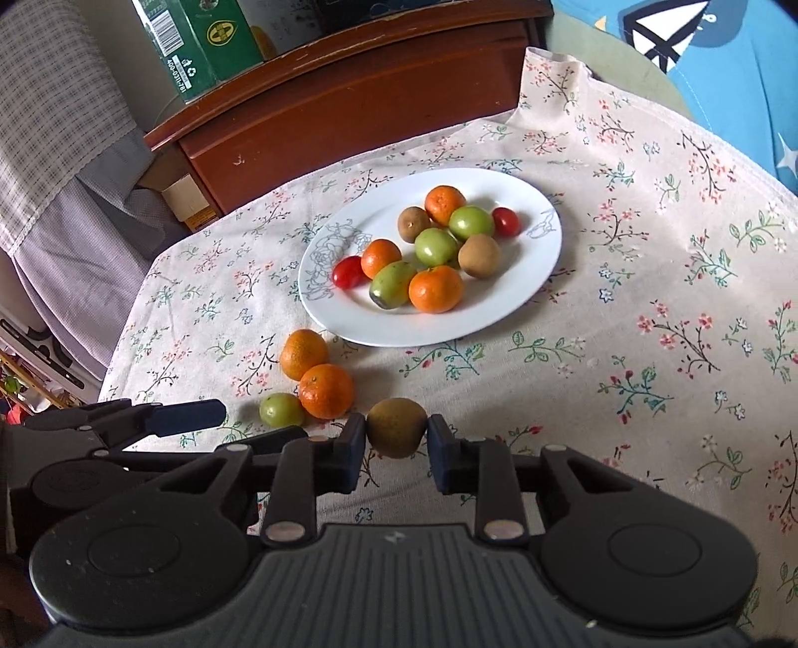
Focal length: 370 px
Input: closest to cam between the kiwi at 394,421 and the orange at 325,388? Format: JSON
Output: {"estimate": "kiwi"}
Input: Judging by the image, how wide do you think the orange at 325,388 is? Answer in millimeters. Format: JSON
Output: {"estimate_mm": 33}
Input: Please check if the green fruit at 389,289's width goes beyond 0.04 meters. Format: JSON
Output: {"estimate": false}
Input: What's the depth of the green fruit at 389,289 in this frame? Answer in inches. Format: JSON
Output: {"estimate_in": 9.3}
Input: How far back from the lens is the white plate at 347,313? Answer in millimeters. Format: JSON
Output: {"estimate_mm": 252}
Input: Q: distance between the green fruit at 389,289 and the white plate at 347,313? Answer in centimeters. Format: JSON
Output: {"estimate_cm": 3.6}
